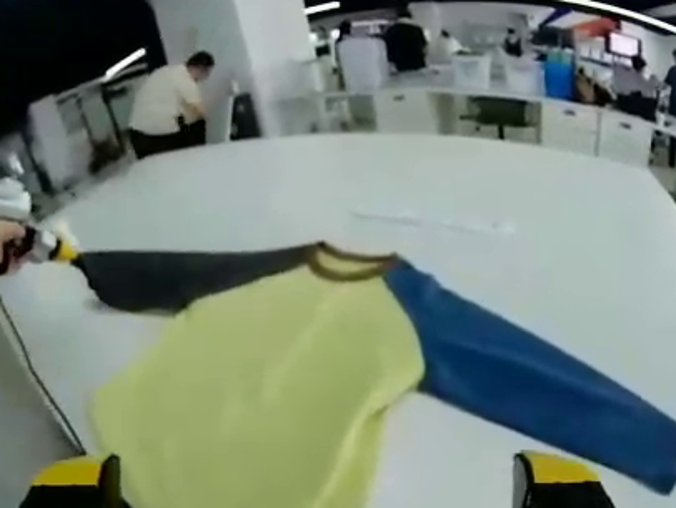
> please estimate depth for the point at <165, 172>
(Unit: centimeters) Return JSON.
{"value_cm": 133.4}
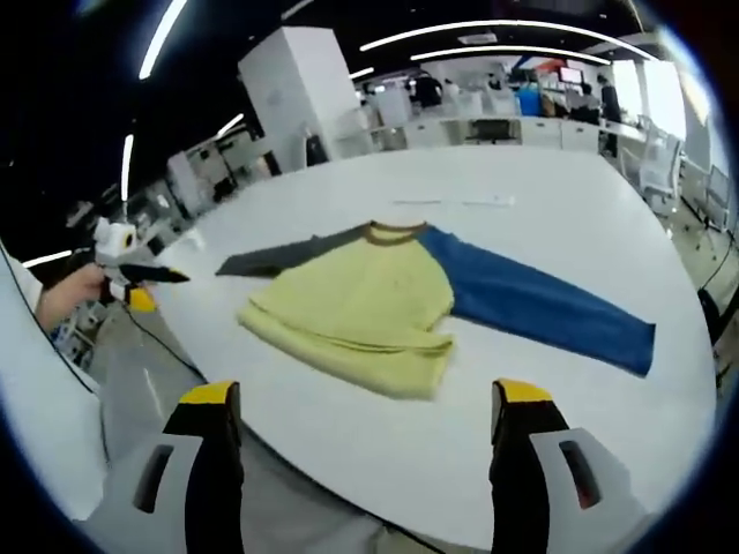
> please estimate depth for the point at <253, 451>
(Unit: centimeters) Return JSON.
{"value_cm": 22.0}
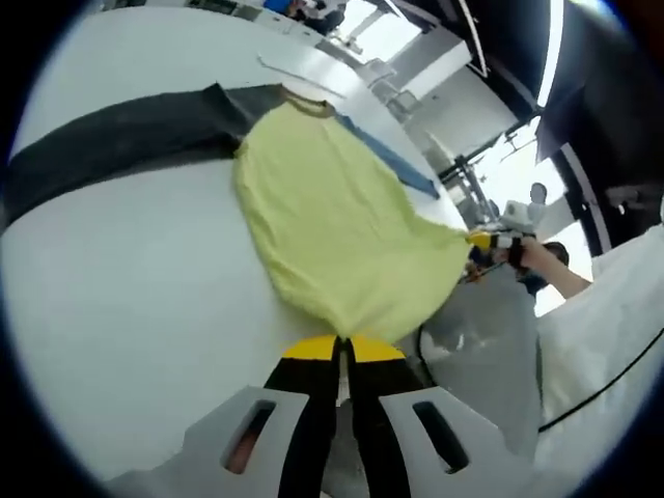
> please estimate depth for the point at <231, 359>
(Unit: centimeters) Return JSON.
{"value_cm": 11.7}
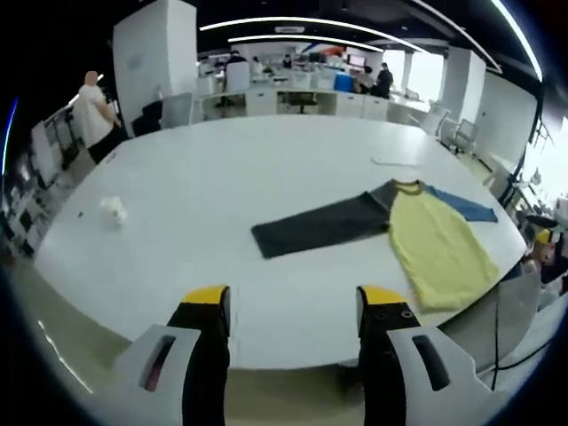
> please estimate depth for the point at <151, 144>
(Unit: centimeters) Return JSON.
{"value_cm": 83.3}
